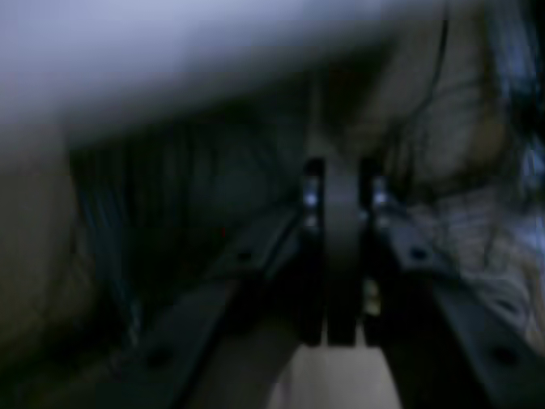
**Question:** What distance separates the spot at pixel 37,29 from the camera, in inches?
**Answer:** 4.6in

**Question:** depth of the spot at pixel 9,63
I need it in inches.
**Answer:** 4.7in

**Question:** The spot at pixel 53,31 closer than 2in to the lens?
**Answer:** no

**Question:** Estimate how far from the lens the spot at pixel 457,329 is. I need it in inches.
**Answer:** 2.5in

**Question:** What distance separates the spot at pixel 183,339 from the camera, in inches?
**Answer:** 2.6in

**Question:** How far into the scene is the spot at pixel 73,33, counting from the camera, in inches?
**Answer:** 4.5in

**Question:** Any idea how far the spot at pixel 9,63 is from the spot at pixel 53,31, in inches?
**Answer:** 0.6in

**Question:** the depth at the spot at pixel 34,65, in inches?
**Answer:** 4.7in

